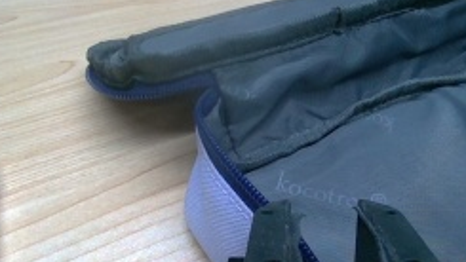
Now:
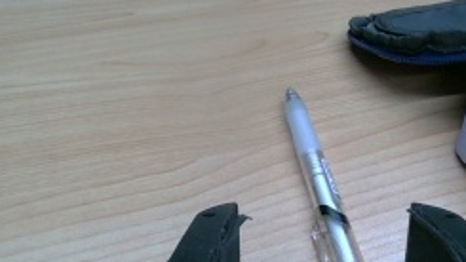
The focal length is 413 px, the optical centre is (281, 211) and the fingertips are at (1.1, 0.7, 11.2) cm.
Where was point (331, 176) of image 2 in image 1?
out of view
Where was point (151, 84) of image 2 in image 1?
out of view
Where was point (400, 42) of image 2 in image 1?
[110, 74]
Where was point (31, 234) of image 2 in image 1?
out of view
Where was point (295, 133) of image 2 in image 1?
out of view
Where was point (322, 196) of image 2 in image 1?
out of view
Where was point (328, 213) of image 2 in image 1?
out of view
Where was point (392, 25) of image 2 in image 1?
[136, 50]
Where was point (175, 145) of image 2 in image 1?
out of view
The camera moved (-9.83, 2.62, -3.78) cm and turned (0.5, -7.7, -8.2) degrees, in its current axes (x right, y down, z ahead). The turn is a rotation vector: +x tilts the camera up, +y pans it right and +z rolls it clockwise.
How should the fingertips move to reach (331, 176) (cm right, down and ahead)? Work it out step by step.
In image 1: out of view, so can't triangulate
Depth ≈ 17.2 cm
Right of the camera = (x - centre x) × depth / focal length = (331 - 281) × 17.2 / 413 = 2.1 cm
Down from the camera = (y - centre y) × depth / focal length = (176 - 211) × 17.2 / 413 = -1.5 cm
From the fingertips = (right, down, depth) - fingertips = (2.1, -1.5, 17.2) - (1.1, 0.7, 11.2) = (1.0, -2.2, 6.0) cm
Between the fingers? no
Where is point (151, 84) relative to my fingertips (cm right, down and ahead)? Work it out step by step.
In image 1: out of view, so can't triangulate
Depth ≈ 22.4 cm
Right of the camera = (x - centre x) × depth / focal length = (151 - 281) × 22.4 / 413 = -7.1 cm
Down from the camera = (y - centre y) × depth / focal length = (84 - 211) × 22.4 / 413 = -6.9 cm
From the fingertips = (right, down, depth) - fingertips = (-7.1, -6.9, 22.4) - (1.1, 0.7, 11.2) = (-8.2, -7.6, 11.2) cm
Between the fingers? no
